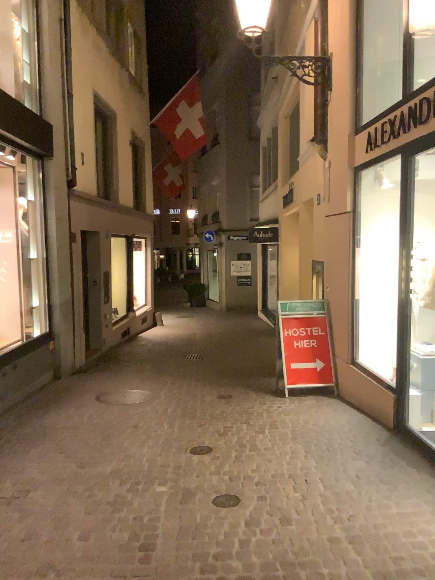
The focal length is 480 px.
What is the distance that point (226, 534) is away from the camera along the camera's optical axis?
280cm

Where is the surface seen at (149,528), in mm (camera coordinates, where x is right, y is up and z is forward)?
(-403, -1468, 2896)

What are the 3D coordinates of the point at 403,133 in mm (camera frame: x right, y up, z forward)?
(1572, 1262, 4055)

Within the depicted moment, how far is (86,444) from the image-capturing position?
4289 mm

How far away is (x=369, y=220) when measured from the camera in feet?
15.1

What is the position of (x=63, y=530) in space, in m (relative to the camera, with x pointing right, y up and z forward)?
(-0.91, -1.47, 2.87)

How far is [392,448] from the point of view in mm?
3947

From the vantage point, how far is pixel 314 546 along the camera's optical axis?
105 inches

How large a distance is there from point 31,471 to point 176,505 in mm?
1284

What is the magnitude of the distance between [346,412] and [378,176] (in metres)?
2.37

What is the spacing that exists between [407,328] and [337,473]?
4.55ft

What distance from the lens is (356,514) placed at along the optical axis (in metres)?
2.99

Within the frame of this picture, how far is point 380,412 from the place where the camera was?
4.47 metres

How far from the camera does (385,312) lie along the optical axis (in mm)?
4402

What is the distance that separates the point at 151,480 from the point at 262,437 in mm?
1216

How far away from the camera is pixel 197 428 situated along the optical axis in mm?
4688
